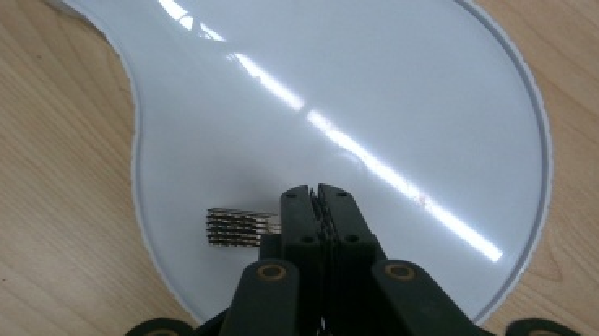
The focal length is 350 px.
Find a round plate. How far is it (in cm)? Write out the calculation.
Pixel: (370, 98)
Edge pixels: (133, 161), (551, 161)
Size in the image = 551 - 133 = 418 px
Actual size ~ 17.0 cm
Distance from the camera = focal length * actual size / size in the image = 350 * 17.0 / 418 = 14.2 cm
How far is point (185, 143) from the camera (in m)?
0.146
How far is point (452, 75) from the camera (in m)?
0.144
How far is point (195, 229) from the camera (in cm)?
14.8
